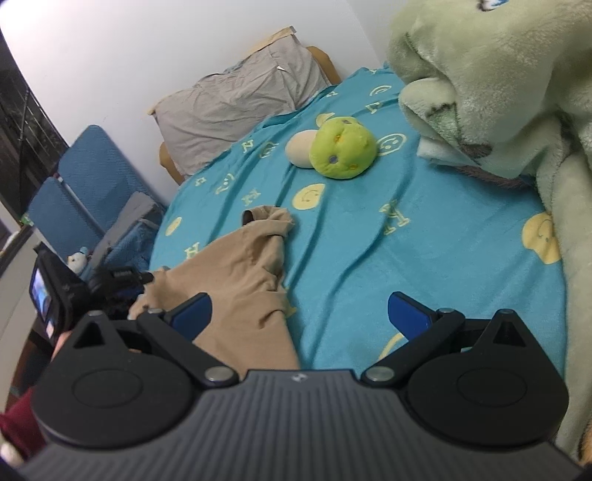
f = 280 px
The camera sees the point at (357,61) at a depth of 109 cm.
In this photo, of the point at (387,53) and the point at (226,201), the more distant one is the point at (226,201).
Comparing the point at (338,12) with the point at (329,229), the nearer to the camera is the point at (329,229).
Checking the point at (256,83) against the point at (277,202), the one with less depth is the point at (277,202).
